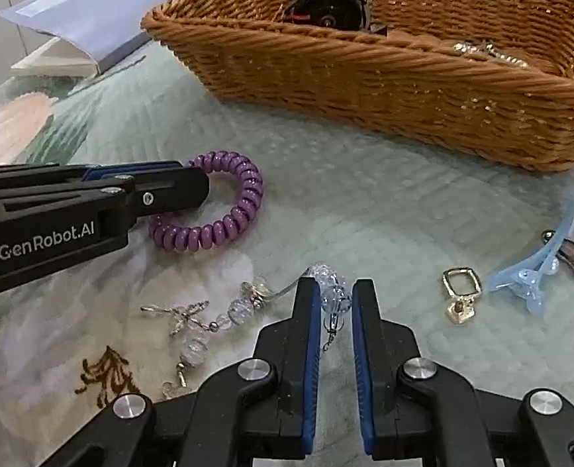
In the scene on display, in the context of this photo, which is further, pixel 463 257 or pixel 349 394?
pixel 463 257

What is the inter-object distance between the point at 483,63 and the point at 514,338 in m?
0.105

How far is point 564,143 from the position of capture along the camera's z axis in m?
0.150

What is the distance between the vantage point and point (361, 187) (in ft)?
0.612

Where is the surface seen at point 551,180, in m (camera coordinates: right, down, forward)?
(0.134, -0.024, 0.175)

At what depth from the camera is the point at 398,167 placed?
19.2cm

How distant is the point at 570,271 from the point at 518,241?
0.089 feet

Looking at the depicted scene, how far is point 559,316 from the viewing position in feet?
0.418

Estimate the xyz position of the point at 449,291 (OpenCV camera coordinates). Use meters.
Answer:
(0.061, 0.023, 0.145)

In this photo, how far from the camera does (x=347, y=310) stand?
14.4 centimetres

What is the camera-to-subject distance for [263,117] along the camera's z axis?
0.777 ft

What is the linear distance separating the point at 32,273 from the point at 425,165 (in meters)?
0.174

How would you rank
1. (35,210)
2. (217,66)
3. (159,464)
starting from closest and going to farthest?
1. (159,464)
2. (35,210)
3. (217,66)

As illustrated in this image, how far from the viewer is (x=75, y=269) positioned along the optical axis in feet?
0.574

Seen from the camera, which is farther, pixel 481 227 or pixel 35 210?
pixel 481 227

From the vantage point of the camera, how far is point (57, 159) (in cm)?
24.0

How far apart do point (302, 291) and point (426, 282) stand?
0.193 ft

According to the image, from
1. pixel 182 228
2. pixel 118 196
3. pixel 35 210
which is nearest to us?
pixel 35 210

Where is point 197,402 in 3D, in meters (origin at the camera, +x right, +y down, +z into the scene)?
(-0.018, 0.033, 0.074)

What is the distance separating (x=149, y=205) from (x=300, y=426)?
0.368 ft

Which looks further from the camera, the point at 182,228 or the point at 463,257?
the point at 182,228

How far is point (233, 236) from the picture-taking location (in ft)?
0.571

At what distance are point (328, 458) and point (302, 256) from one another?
0.081m
